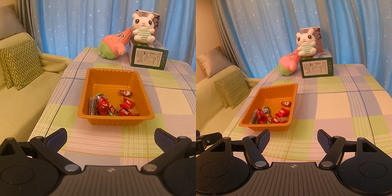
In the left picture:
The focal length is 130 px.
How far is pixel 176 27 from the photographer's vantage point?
797 mm

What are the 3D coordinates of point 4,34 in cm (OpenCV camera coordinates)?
(-92.8, -60.3, 96.1)

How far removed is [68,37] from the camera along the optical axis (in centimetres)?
123.2

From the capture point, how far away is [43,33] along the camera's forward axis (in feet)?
4.199

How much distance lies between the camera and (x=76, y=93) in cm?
52.5

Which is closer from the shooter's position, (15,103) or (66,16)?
(15,103)

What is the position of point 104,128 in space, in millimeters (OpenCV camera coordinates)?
(19, 92, 399)

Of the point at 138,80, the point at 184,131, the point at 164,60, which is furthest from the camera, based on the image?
the point at 164,60

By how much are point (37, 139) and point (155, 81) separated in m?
0.619

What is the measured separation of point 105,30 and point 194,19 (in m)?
0.700

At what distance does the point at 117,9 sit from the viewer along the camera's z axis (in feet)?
2.921

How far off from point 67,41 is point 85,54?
1.915 feet

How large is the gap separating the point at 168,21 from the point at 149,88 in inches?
23.96

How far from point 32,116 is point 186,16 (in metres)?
1.331

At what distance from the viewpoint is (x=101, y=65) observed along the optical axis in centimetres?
71.1

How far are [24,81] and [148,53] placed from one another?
1.050m

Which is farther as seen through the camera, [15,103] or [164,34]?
[15,103]

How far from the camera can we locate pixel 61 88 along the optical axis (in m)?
0.546

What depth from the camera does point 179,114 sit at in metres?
0.442

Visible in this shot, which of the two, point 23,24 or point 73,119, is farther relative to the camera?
point 23,24

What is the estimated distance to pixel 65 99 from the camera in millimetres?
493

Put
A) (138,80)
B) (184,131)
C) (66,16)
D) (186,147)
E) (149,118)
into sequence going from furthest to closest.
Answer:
(66,16) > (138,80) > (184,131) > (149,118) > (186,147)

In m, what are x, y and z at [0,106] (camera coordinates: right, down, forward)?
(-0.819, 0.073, 0.900)
